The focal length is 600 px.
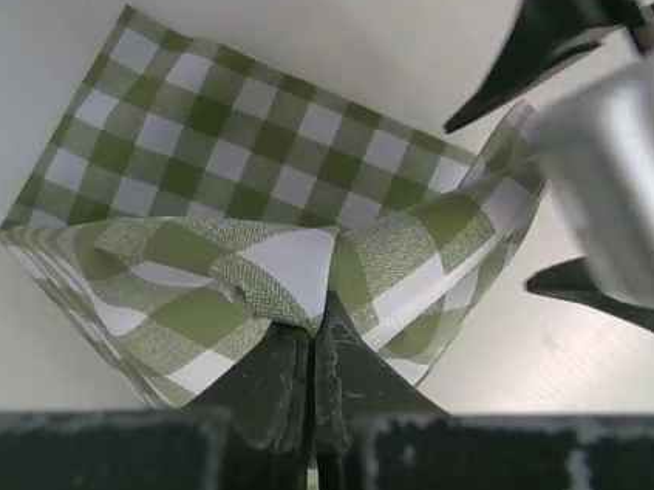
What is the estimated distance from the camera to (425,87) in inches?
16.82

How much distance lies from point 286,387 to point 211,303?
9.2 centimetres

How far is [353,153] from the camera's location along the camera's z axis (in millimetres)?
430

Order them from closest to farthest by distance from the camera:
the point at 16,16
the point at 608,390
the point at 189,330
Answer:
the point at 189,330
the point at 16,16
the point at 608,390

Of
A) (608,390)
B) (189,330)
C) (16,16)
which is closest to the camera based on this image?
(189,330)

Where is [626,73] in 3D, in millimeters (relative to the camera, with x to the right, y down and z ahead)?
(49, -28, 98)

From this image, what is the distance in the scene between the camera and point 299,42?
0.423 meters

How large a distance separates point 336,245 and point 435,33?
0.317 meters

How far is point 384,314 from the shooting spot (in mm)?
160

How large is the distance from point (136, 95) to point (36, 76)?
0.241ft

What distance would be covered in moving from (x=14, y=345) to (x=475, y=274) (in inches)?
14.53

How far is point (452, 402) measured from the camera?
1.466 feet

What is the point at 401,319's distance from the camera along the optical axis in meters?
0.164

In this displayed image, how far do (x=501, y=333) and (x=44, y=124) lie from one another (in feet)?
1.194

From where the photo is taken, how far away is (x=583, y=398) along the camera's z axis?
0.449 m

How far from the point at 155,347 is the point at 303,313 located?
0.294ft

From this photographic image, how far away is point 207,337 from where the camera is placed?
7.17 inches

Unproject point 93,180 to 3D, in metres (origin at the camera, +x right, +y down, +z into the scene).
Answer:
(-0.168, -0.047, 0.428)

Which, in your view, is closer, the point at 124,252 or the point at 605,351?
the point at 124,252

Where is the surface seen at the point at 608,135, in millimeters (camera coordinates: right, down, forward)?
(45, -18, 96)

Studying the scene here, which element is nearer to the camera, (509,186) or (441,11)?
(509,186)

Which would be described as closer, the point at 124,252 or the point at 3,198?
the point at 124,252

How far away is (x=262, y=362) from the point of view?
0.097 meters
